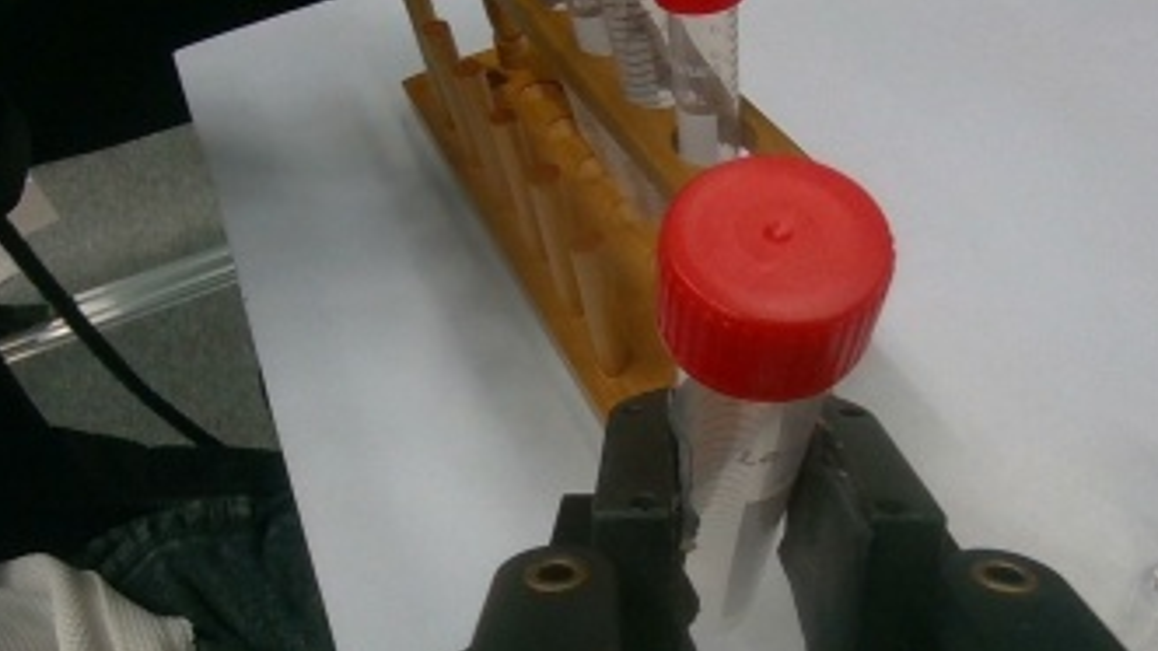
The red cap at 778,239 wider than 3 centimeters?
no
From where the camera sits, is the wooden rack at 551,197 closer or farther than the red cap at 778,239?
farther
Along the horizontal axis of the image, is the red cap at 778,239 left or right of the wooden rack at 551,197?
right
